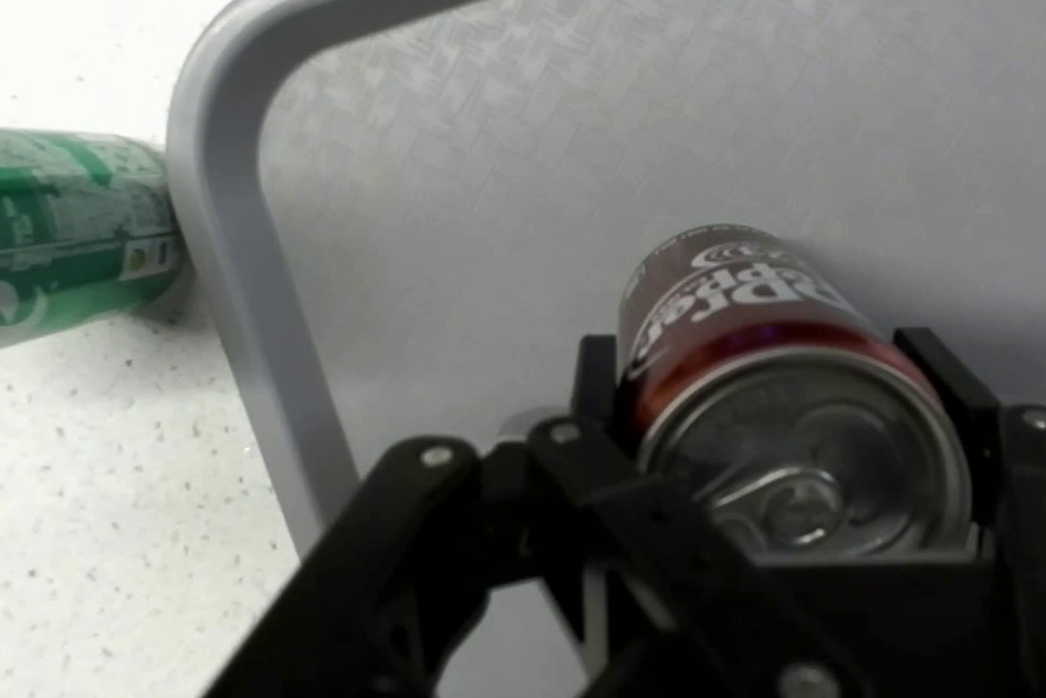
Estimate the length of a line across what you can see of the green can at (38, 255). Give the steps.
Real size: about 5.2 cm
Endpoints: (38, 132), (38, 335)
Apparent size = 335 - 132 = 203 px
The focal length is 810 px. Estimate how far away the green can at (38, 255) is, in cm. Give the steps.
Depth = focal length * real size / apparent size = 810 * 5.2 / 203 = 20.7 cm
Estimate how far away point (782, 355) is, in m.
0.131
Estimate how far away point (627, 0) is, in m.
0.234
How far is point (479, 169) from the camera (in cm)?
24.5
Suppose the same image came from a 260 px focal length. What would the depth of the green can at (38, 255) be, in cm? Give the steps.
Depth = focal length * real size / apparent size = 260 * 5.2 / 203 = 6.7 cm
